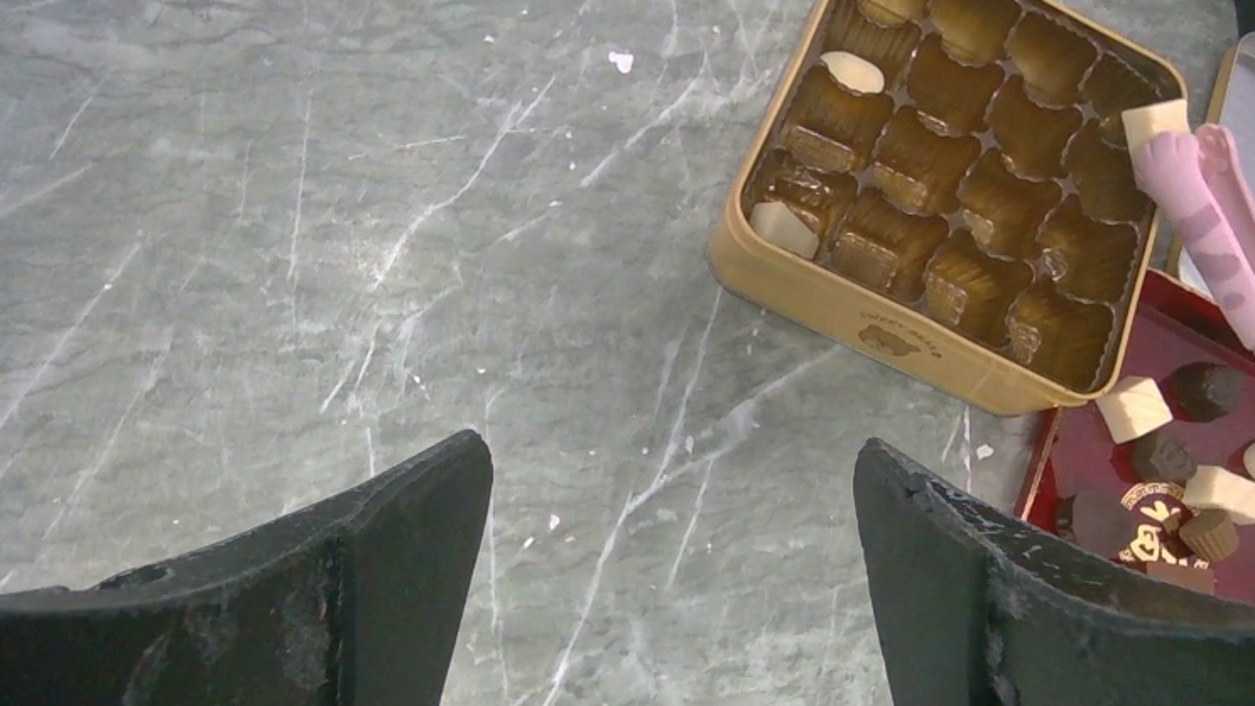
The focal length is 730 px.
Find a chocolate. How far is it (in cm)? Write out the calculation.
Position in the image: (1161, 456)
Opposite edges: (1132, 456), (1191, 456)
Apparent span = 1191 - 1132 = 59 px
True span ≈ 2.7 cm
Distance from the camera = focal length * true span / apparent span = 730 * 2.7 / 59 = 33.4 cm
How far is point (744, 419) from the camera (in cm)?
33.2
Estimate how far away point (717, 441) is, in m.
0.328
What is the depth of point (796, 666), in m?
0.314
